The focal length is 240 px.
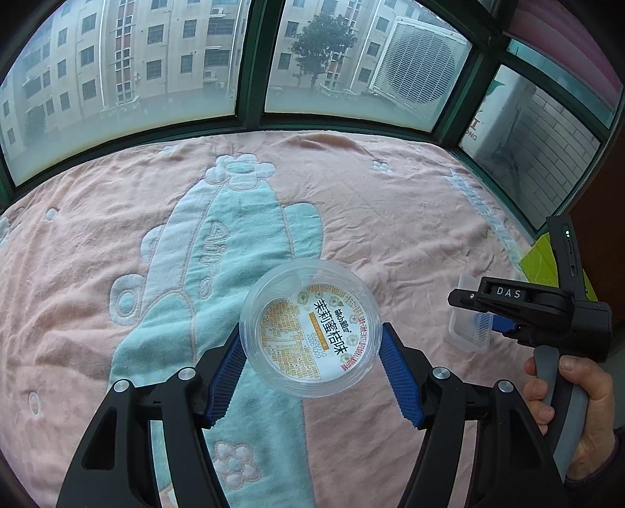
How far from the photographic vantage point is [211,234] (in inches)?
9.48

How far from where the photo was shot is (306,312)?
0.121 meters

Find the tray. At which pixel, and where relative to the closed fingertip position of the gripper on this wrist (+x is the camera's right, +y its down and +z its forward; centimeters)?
(465, 332), offset (17.1, 3.9, 9.0)

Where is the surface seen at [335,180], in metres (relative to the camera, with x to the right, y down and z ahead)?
(0.036, -0.126, 0.341)

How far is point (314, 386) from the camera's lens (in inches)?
3.90

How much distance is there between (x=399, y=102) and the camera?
0.508 metres

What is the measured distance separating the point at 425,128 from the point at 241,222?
691 millimetres

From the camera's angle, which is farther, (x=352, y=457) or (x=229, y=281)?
(x=229, y=281)

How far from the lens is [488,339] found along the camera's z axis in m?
0.206

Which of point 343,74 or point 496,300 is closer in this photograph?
point 496,300

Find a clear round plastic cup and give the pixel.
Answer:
(313,344)

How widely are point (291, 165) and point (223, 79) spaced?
22.9cm

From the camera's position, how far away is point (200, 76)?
293 mm

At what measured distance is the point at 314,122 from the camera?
0.453 meters

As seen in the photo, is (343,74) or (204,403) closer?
(204,403)

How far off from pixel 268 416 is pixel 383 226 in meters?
0.256

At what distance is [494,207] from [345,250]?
0.483 metres

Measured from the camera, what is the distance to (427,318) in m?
0.233

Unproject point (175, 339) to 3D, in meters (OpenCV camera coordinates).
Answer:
(-0.110, 0.059, 0.166)

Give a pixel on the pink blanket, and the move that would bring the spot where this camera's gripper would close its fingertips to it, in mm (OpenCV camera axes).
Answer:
(391, 211), offset (115, -113, 198)
